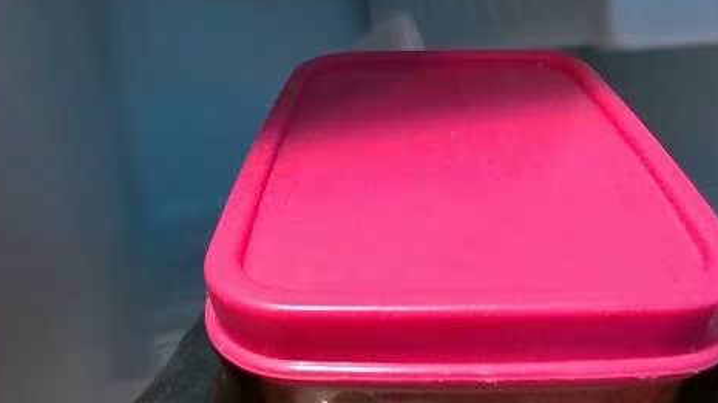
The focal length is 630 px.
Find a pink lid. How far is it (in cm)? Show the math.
Location: (460, 216)
Edge pixels: (221, 218), (717, 218)
Size in the image = 717 − 221 = 496 px
True size ≈ 6.2 cm
Distance from the camera = focal length × true size ÷ size in the image = 630 × 6.2 ÷ 496 = 7.9 cm
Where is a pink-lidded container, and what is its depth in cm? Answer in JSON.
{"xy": [471, 281], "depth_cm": 6.6}
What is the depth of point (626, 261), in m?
0.070
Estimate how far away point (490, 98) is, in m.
0.116
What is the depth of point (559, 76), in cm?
12.4
